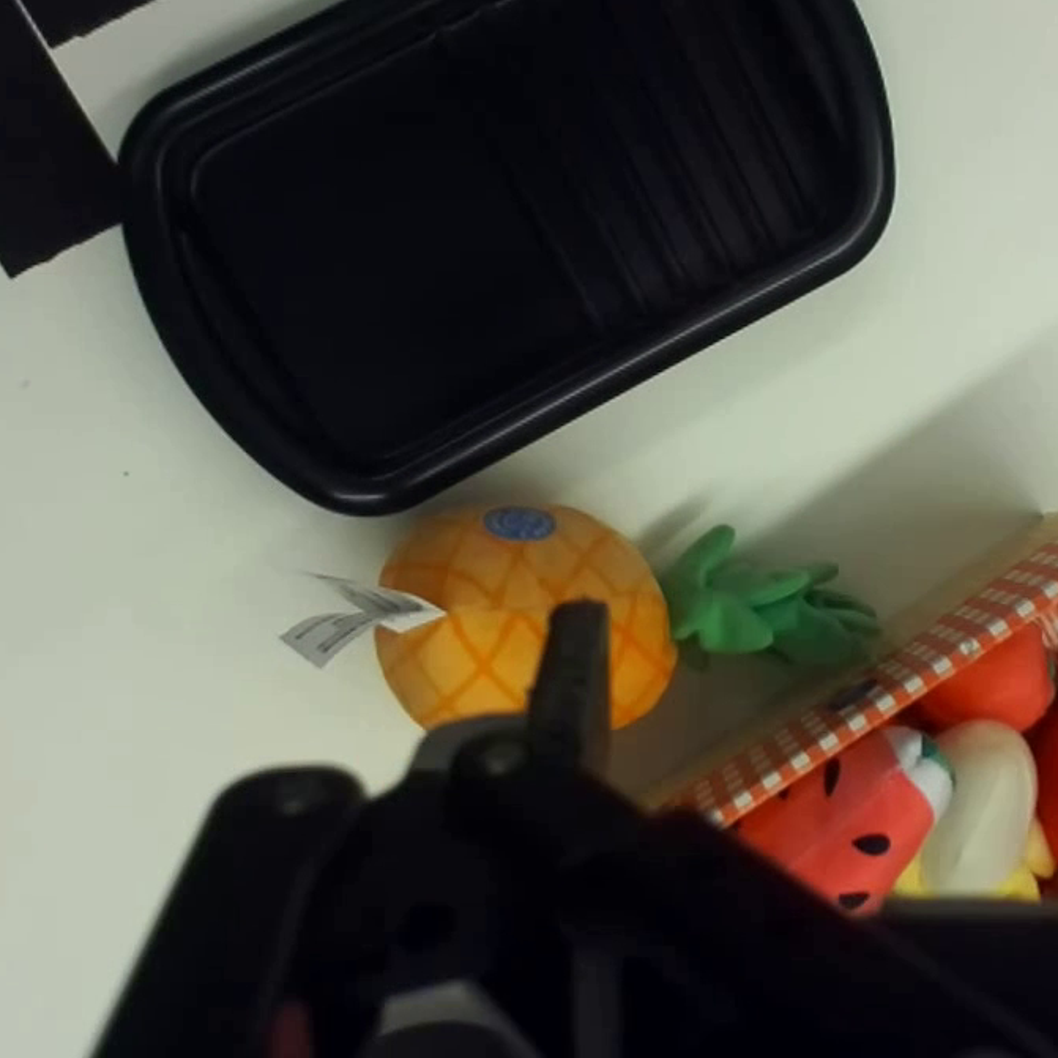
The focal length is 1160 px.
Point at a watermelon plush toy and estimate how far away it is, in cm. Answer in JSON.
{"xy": [845, 823], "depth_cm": 34.9}
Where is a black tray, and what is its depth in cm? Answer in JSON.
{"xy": [522, 172], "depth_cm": 41.1}
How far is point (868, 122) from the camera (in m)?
0.409
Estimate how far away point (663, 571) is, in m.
0.440
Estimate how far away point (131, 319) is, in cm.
39.9
